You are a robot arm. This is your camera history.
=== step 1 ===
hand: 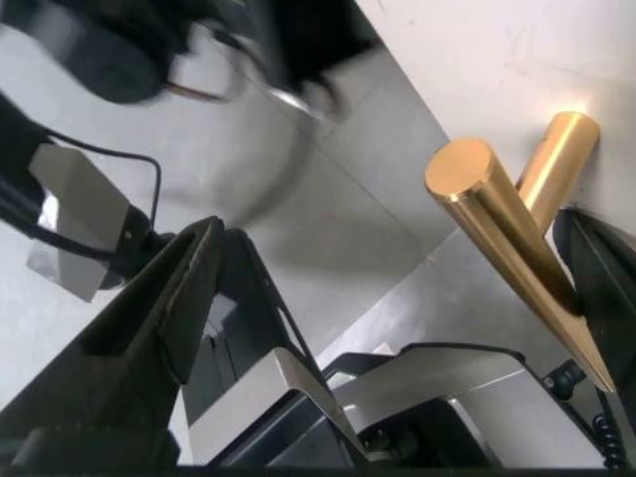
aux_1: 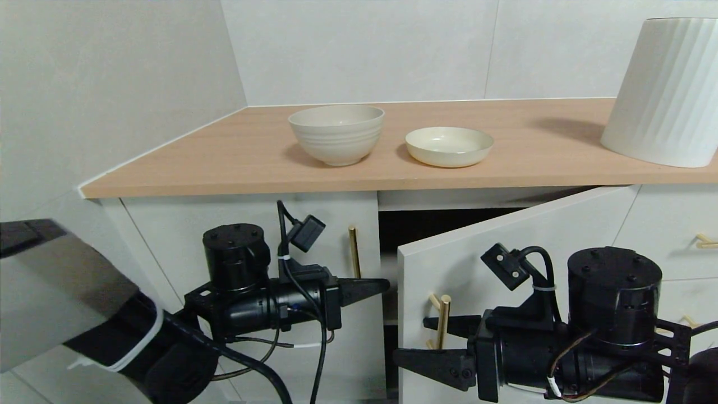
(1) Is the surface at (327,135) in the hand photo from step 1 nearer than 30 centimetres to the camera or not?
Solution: no
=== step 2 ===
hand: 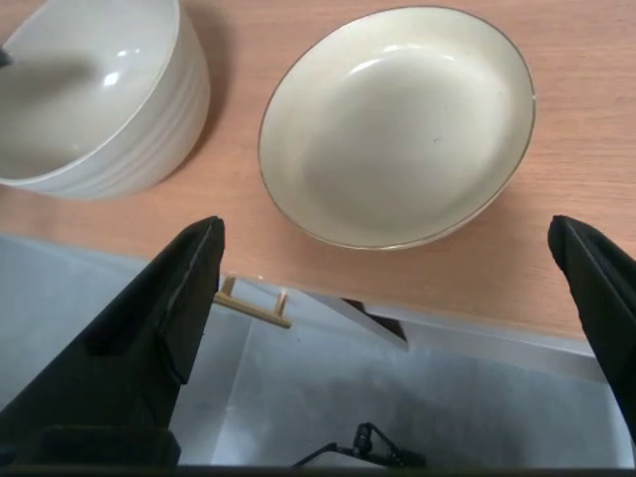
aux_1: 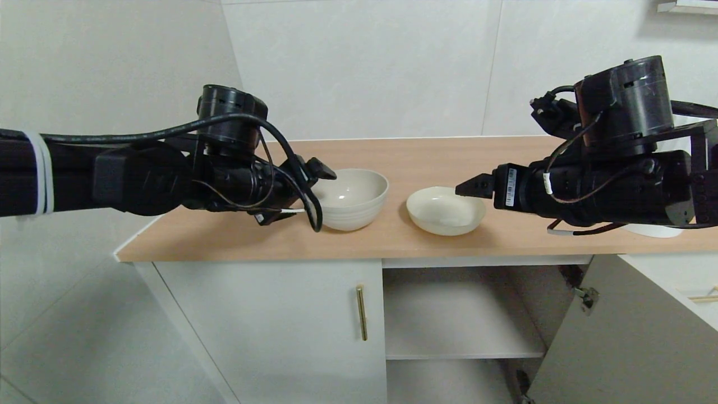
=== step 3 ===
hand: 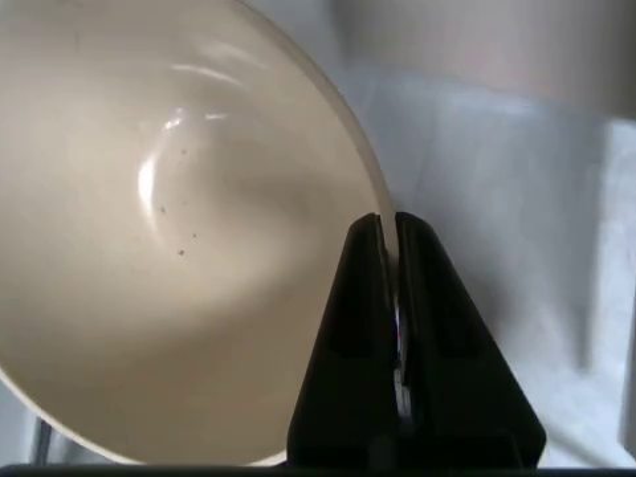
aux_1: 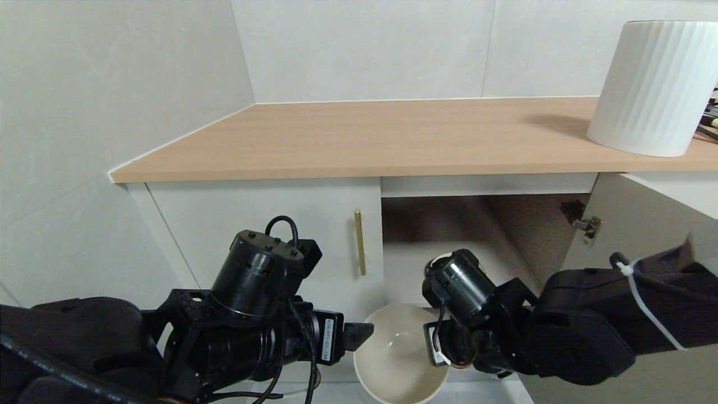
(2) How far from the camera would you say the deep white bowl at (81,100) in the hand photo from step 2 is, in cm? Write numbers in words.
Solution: thirty-four centimetres
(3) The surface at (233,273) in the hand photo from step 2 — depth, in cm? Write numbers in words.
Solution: twenty-six centimetres
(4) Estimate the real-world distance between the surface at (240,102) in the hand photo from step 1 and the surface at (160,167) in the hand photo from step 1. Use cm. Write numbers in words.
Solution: fourteen centimetres
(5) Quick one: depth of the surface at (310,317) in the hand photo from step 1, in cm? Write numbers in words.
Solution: eighty-eight centimetres
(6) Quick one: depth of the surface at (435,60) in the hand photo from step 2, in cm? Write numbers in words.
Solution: twenty-six centimetres
